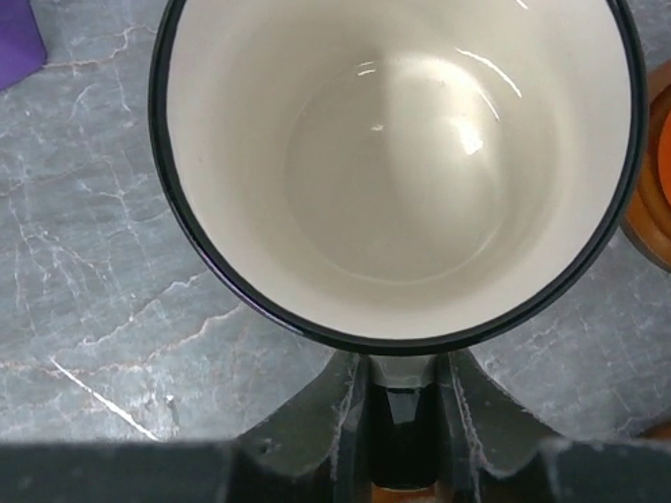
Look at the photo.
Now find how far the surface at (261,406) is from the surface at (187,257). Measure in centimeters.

Around 7.4 centimeters, point to point.

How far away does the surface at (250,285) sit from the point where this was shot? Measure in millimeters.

It's about 108 millimeters away.

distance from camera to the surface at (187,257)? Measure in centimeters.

It's about 27.2 centimeters away.

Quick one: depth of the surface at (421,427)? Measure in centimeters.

Roughly 11.6 centimeters from the viewpoint.

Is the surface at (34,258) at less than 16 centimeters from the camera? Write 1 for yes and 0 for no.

0

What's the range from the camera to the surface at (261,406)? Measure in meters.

The depth is 0.265 meters.

